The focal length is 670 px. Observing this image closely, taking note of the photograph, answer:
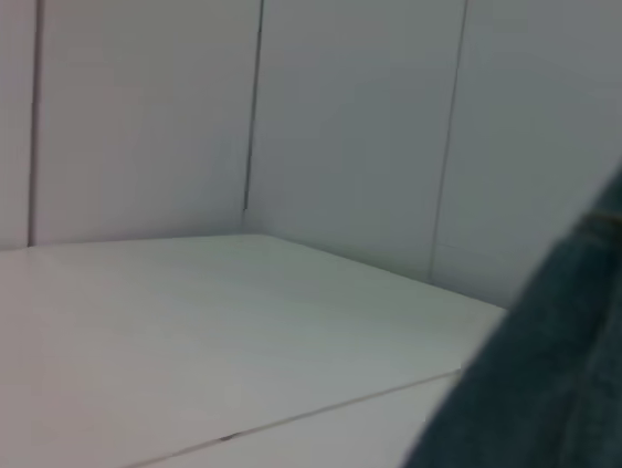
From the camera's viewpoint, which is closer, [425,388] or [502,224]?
[425,388]

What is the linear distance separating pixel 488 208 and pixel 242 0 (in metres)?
0.554

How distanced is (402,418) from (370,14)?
0.711 metres

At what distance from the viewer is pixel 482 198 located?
0.887 meters

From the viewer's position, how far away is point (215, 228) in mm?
1173

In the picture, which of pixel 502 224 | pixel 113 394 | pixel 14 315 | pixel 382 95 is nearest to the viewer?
pixel 113 394

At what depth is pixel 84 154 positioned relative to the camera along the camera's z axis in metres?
0.969

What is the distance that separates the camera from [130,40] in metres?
0.992

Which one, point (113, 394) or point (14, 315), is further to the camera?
point (14, 315)

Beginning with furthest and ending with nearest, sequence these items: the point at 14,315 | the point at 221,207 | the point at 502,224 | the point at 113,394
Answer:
the point at 221,207 → the point at 502,224 → the point at 14,315 → the point at 113,394

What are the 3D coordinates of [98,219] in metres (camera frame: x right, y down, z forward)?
(-0.314, -0.021, 1.002)

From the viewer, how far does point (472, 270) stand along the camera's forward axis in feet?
2.958

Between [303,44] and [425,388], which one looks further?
[303,44]

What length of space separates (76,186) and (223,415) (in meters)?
0.610

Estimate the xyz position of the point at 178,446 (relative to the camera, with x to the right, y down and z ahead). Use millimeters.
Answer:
(-80, 129, 411)

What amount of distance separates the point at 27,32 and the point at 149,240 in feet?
1.102

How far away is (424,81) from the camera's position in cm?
95.0

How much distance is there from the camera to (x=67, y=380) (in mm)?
494

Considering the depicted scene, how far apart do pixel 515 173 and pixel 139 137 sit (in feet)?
1.817

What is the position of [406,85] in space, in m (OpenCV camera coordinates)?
(0.137, -0.215, 0.975)

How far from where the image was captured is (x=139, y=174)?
1042mm

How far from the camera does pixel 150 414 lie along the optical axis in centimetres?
45.1

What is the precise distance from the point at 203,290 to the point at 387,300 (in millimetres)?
216
